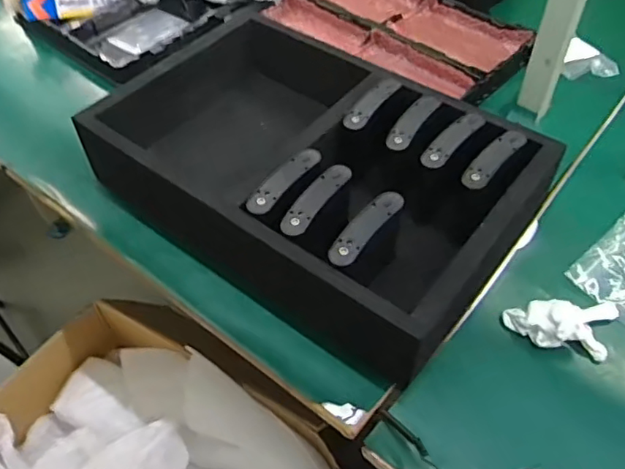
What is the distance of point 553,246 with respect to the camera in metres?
0.844

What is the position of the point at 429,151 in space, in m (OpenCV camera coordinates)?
(0.149, -0.105, 0.735)

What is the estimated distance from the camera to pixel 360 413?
630 millimetres

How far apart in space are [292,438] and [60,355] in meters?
0.540

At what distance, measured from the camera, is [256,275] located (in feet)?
2.334

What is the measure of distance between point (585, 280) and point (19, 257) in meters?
1.772

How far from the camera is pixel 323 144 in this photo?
0.779m

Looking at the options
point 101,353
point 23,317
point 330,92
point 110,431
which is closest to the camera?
point 330,92

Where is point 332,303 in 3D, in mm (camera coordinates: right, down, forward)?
(22, 76, 625)

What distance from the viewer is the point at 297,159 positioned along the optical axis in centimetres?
73.6

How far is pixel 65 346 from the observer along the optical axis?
117.5 centimetres

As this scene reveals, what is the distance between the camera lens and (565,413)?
0.660 metres

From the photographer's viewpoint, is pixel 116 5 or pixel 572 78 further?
pixel 116 5

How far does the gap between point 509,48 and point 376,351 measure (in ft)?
2.453

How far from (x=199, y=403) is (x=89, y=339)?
0.319 meters

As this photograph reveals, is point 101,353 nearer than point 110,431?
No

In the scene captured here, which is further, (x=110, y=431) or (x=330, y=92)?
(x=110, y=431)

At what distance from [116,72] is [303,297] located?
613 millimetres

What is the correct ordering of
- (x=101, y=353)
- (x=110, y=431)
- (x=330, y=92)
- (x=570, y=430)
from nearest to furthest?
(x=570, y=430), (x=330, y=92), (x=110, y=431), (x=101, y=353)

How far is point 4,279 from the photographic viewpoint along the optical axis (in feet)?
6.302

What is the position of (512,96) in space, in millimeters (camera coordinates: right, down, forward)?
(331, -227, 954)

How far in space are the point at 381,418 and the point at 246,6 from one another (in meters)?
0.879

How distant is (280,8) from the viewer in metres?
1.227
